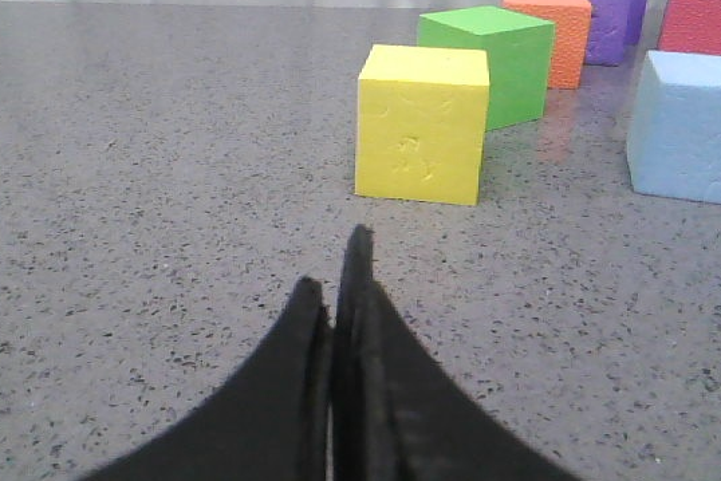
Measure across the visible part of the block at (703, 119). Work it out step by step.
True size ~ 7.7 cm
Opposite edges: (697, 199), (708, 55)
Size in pixels = sqrt((708 - 697)**2 + (199 - 55)**2) = 144 px
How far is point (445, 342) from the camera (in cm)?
23.2
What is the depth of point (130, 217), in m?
0.307
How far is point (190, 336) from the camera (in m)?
0.232
